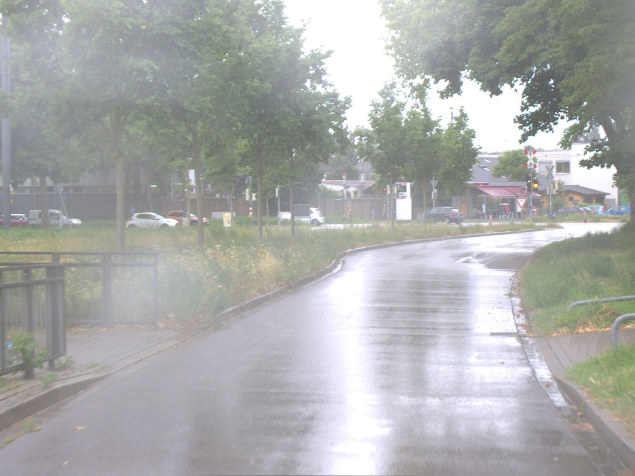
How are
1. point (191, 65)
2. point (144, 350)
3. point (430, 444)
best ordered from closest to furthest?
1. point (430, 444)
2. point (144, 350)
3. point (191, 65)

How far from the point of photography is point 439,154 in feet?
216

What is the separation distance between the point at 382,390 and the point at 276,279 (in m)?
11.5

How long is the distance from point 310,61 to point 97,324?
17.6 meters

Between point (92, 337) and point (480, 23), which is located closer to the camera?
point (92, 337)

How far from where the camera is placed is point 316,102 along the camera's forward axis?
1289 inches

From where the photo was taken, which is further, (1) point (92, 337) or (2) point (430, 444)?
(1) point (92, 337)

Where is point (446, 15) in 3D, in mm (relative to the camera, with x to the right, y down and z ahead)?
(3851, -6608, 40698)

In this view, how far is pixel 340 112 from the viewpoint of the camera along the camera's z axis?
131ft

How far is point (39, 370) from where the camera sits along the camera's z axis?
1139cm

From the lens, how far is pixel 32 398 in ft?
34.4

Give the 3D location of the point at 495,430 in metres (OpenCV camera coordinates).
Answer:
(1.25, 1.34, 9.55)

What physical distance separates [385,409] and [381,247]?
3825 centimetres

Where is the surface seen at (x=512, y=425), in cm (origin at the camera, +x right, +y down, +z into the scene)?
(142, 136, 990)

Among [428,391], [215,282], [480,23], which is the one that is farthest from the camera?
[480,23]

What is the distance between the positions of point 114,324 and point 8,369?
18.3 feet

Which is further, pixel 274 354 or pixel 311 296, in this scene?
pixel 311 296

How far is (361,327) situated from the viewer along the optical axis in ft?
57.8

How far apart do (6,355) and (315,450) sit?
3.23 m

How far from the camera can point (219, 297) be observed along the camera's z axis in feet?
57.9

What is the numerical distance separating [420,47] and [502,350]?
30606 mm

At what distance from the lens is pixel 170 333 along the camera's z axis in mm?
16328

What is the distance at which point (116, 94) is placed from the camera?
1937cm
